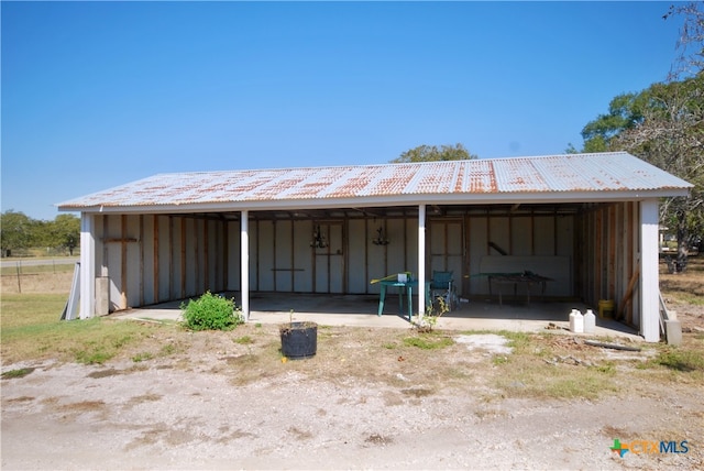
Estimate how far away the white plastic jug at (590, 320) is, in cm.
723.4
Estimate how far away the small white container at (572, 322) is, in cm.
733.8
